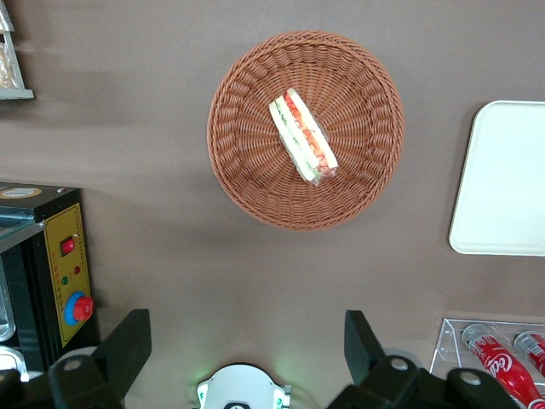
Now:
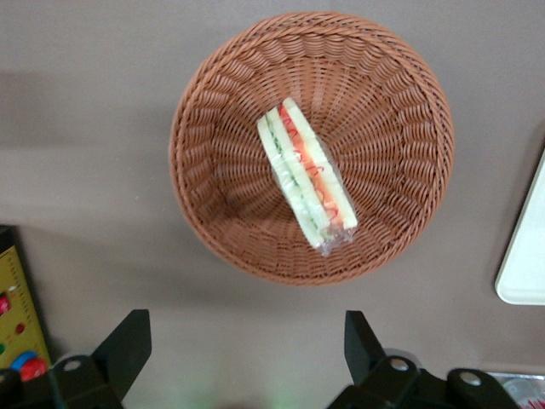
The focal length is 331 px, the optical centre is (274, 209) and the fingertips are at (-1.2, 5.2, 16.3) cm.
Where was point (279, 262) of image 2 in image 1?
[283, 213]
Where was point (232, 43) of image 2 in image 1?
[255, 49]
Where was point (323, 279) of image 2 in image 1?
[315, 224]
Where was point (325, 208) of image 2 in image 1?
[316, 155]
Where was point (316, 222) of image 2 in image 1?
[310, 164]
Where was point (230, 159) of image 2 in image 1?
[248, 134]
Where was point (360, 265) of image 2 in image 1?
[343, 213]
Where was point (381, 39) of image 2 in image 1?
[351, 48]
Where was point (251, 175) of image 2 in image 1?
[263, 146]
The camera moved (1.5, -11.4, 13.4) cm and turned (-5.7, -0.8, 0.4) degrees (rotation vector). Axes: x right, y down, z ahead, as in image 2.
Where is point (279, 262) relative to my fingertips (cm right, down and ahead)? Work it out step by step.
Same point in image 1: (283, 213)
Lens distortion: small
Without the rotation = (283, 213) rotated by (5.7, 0.8, -0.4) degrees = (288, 180)
Disparity in y = 180 - 262 = -82 px
Pixels from centre = 180 - 209 = -29 px
Depth = (focal length · move down - pixels from centre · move ahead) / disparity = (331 · (-11.4) - (-29) · 13.4) / (-82) = (-3773.4 - (-388.6)) / (-82) = -3384.8 / (-82) = 41.3 cm
Right of the camera = (x - centre x) · depth / focal length = (279 - 274) · 41.3 / 331 = 0.6 cm
Down from the camera = (y - centre y) · depth / focal length = (262 - 209) · 41.3 / 331 = 6.6 cm
From the fingertips = (right, down, depth) - fingertips = (0.6, 6.6, 41.3) - (-1.2, 5.2, 16.3) = (1.8, 1.4, 25.0) cm
Between the fingers? no
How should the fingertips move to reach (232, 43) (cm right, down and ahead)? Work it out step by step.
Same point in image 1: (255, 49)
Lens distortion: small
Without the rotation = (255, 49) rotated by (5.7, 0.8, -0.4) degrees = (257, 6)
Disparity in y = 6 - 43 = -37 px
Pixels from centre = 6 - 209 = -203 px
Depth = (focal length · move down - pixels from centre · move ahead) / disparity = (331 · (-11.4) - (-203) · 13.4) / (-37) = (-3773.4 - (-2720.2)) / (-37) = -1053.2 / (-37) = 28.5 cm
Right of the camera = (x - centre x) · depth / focal length = (232 - 274) · 28.5 / 331 = -3.6 cm
Down from the camera = (y - centre y) · depth / focal length = (43 - 209) · 28.5 / 331 = -14.3 cm
From the fingertips = (right, down, depth) - fingertips = (-3.6, -14.3, 28.5) - (-1.2, 5.2, 16.3) = (-2.4, -19.5, 12.2) cm
Between the fingers? no
